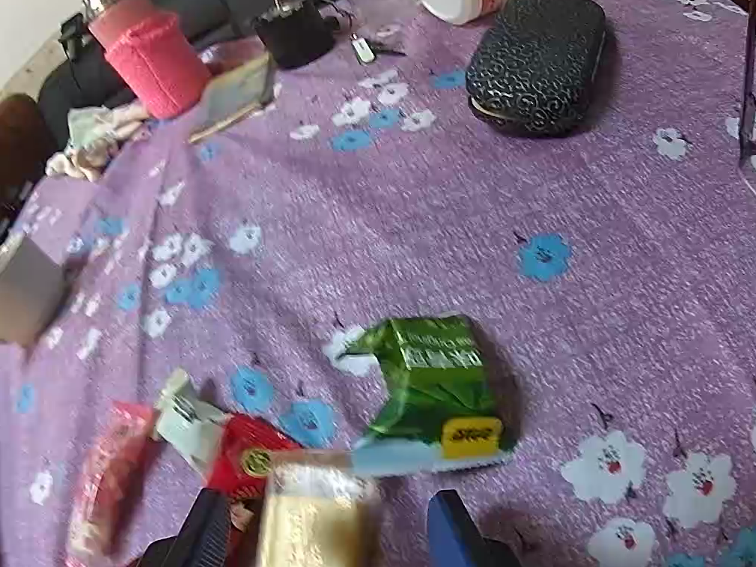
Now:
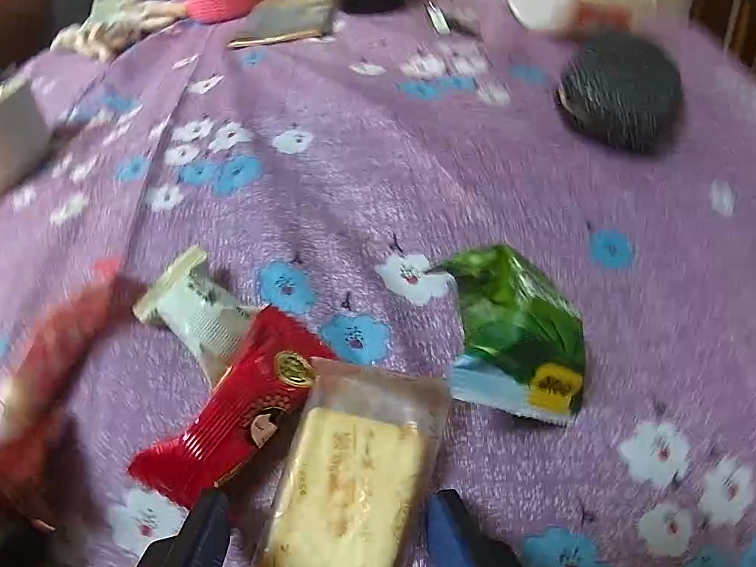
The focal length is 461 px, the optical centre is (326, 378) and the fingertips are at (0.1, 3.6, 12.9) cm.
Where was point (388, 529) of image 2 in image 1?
out of view
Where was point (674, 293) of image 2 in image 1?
[619, 282]
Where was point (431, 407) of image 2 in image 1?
[358, 478]
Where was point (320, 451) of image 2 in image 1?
[280, 529]
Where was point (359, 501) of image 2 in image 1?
[315, 565]
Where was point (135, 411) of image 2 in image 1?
[165, 512]
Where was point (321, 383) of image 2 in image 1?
[273, 473]
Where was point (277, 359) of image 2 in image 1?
[243, 458]
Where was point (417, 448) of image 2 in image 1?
[353, 515]
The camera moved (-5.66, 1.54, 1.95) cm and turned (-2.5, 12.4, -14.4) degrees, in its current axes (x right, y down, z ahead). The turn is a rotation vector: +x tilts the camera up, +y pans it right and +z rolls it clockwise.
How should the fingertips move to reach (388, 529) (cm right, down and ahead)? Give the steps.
In image 1: out of view, so can't triangulate
Depth ≈ 11.2 cm
Right of the camera ≈ 1.6 cm
Down from the camera ≈ 3.8 cm
From the fingertips = (right, down, depth) − fingertips = (1.6, 3.8, 11.2) − (0.1, 3.6, 12.9) = (1.5, 0.2, -1.7) cm
Would the fingertips close on that exact spot? yes
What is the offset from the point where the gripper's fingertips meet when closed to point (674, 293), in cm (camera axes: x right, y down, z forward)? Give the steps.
In image 1: (619, 282)
Lens distortion: too large to triangulate
Depth ≈ 14.1 cm
Right of the camera ≈ 13.7 cm
Down from the camera ≈ -3.3 cm
From the fingertips = (right, down, depth) − fingertips = (13.7, -3.3, 14.1) − (0.1, 3.6, 12.9) = (13.6, -6.9, 1.2) cm
Would the fingertips close on that exact spot? no
